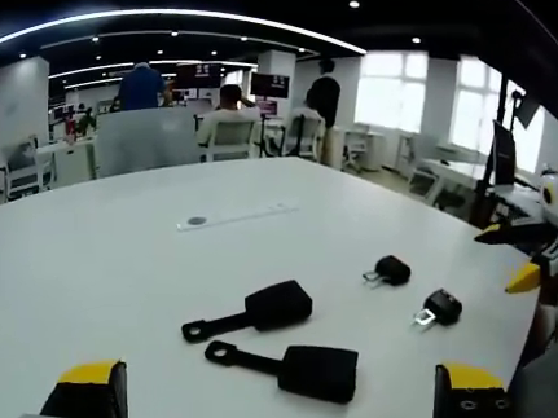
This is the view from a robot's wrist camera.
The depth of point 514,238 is 28.0 cm.
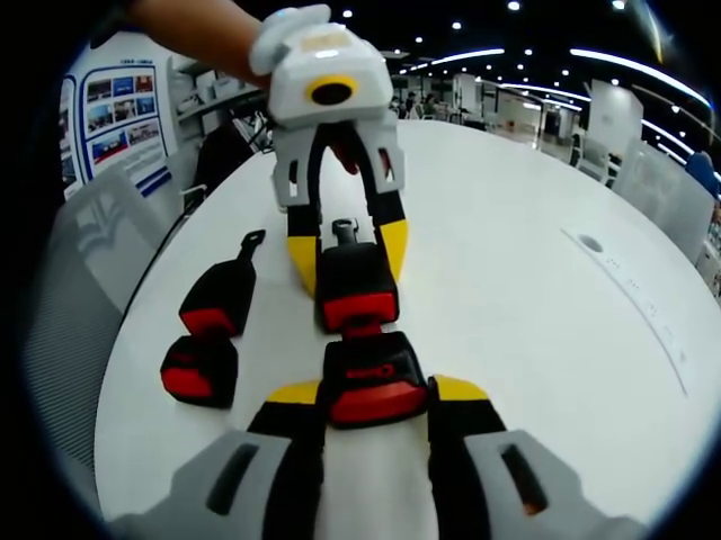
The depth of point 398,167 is 16.0 cm.
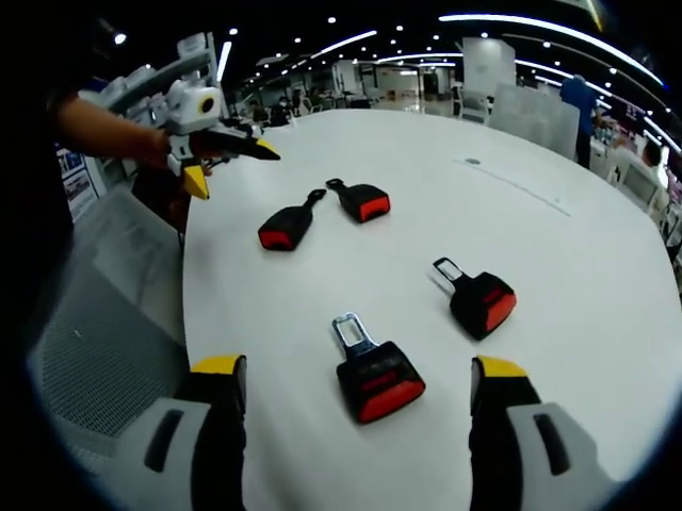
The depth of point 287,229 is 25.4 cm.
